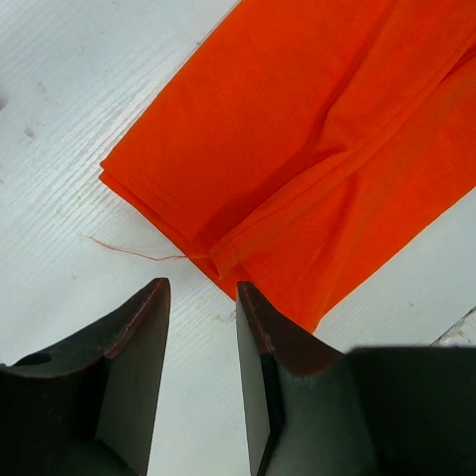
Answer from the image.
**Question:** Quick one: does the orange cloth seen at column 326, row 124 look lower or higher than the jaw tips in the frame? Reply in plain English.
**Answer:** In the frame, the orange cloth seen at column 326, row 124 appears higher than the jaw tips.

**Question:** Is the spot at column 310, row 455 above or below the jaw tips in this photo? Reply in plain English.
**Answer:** In the photo, the spot at column 310, row 455 is below the jaw tips.

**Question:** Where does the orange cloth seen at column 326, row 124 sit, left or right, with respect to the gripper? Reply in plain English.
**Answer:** Measured against the claw, the orange cloth seen at column 326, row 124 lies right.

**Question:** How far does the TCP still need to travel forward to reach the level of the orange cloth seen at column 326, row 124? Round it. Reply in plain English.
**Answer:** Moving straight along its axis, the tool tip reaches the level of the orange cloth seen at column 326, row 124 after 14 centimeters.

